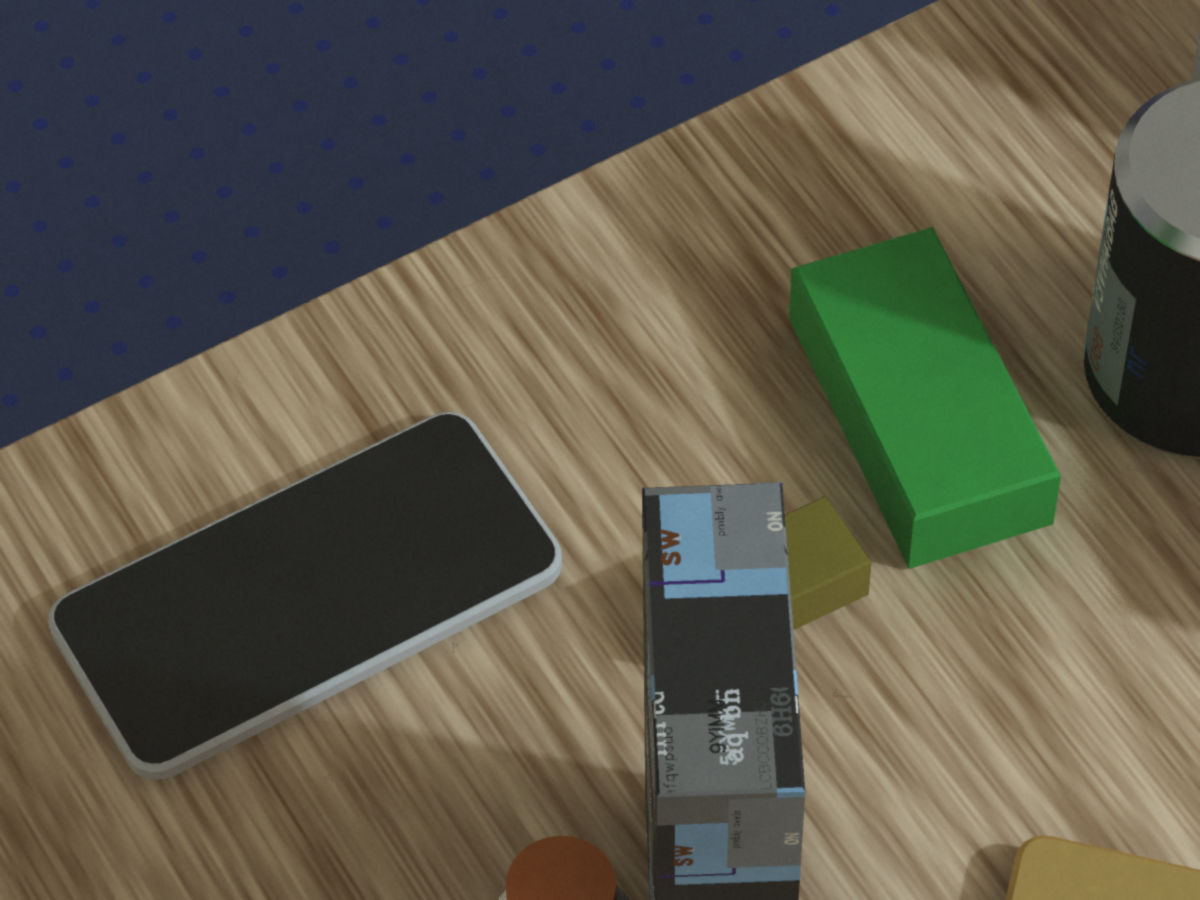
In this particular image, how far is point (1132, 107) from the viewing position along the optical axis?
1269 mm

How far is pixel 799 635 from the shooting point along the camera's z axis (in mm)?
1150

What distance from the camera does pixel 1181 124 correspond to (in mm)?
1122

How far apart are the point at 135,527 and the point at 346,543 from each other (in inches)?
2.77

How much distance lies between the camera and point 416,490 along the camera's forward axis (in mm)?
1173

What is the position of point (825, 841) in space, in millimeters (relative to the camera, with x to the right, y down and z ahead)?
(68, 118, 1108)

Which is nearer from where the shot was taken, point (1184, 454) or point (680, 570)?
point (680, 570)

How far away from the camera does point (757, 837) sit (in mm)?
942

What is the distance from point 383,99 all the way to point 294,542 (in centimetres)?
93.0

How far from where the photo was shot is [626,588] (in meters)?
1.160

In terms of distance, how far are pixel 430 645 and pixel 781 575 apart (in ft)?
0.708

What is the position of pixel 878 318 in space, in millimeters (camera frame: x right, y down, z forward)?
(90, -42, 1181)

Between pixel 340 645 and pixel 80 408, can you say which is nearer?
pixel 340 645

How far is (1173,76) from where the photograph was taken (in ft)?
4.188

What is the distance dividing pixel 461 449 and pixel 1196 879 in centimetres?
27.3

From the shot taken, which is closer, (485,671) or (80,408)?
(485,671)

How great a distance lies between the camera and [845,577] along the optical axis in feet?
3.741
